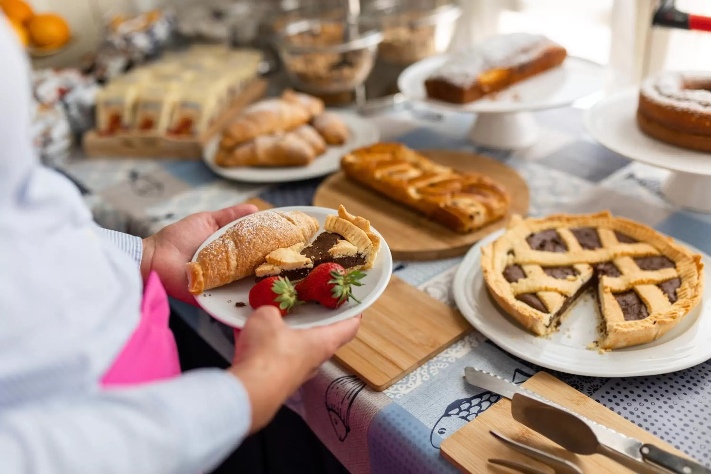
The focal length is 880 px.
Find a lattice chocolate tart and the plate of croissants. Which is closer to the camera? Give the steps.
Lattice chocolate tart: at (586, 263), depth ~ 98.2 cm
Plate of croissants: at (287, 140), depth ~ 126.1 cm
Depths: 98.2 < 126.1
Closer: lattice chocolate tart
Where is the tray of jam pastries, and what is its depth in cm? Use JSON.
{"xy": [173, 104], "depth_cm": 140.5}
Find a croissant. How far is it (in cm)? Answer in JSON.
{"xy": [248, 247], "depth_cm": 90.1}
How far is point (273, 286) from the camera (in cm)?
83.8
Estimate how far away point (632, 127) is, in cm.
112.8
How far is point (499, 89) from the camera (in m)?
1.280
